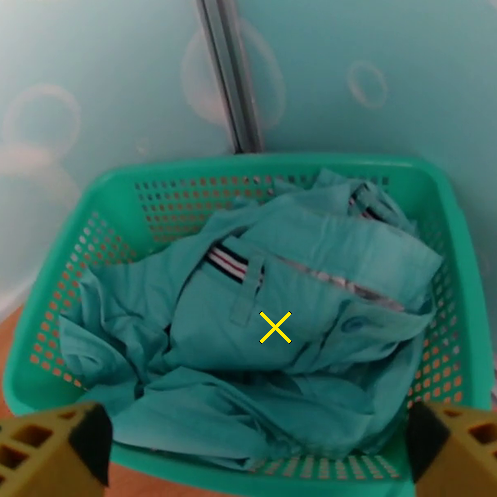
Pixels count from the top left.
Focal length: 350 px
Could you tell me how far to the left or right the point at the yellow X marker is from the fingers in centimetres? right 0.8
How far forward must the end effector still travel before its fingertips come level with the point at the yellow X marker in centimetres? 12.7
